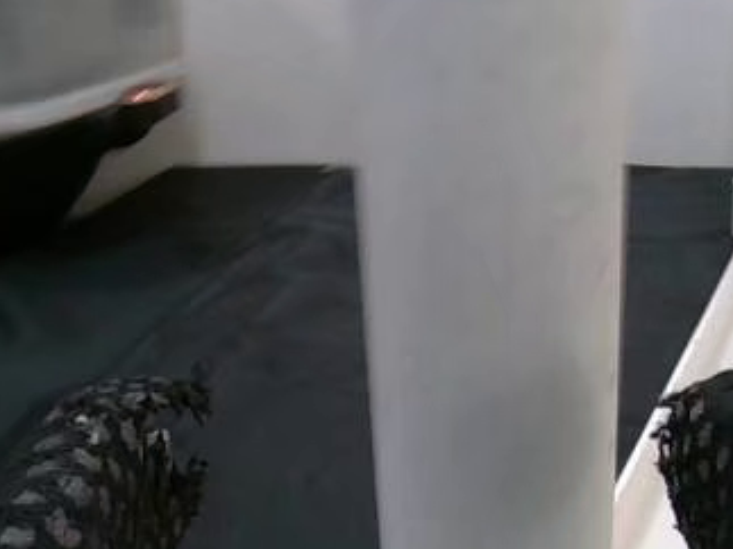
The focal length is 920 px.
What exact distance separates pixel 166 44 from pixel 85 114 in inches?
5.58

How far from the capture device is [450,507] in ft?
0.37

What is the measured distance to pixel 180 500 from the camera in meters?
0.09

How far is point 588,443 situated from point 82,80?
578 mm

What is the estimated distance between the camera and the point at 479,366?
10.9 cm

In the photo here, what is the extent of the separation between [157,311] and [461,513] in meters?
0.37

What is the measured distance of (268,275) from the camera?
50.4 centimetres

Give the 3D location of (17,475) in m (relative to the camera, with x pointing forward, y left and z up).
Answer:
(0.073, 0.029, -0.016)

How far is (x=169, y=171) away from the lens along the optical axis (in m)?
0.76

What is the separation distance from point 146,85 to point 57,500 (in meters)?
0.65

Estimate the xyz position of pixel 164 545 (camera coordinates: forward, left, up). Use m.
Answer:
(0.084, 0.019, -0.025)

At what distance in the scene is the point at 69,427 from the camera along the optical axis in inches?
3.22

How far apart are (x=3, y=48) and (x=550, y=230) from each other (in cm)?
50.6

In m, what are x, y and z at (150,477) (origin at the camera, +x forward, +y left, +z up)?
(0.085, 0.020, -0.019)

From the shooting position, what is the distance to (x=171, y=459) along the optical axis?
0.09 meters

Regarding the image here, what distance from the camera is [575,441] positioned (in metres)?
0.11

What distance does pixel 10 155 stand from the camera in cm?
54.2

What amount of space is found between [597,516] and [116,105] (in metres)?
0.57
